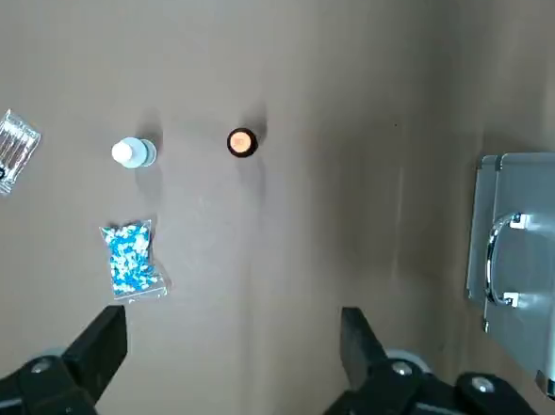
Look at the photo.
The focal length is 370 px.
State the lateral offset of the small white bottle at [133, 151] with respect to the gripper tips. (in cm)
17.5 centimeters left, approximately.

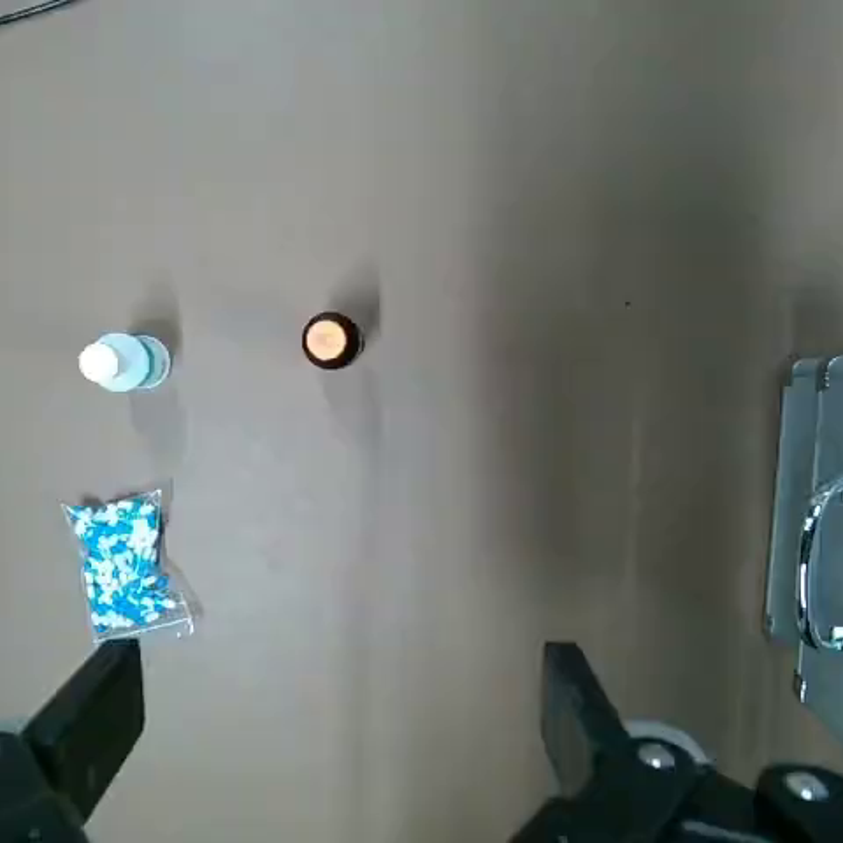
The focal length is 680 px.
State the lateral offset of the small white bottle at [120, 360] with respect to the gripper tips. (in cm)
19.5 centimeters left, approximately.

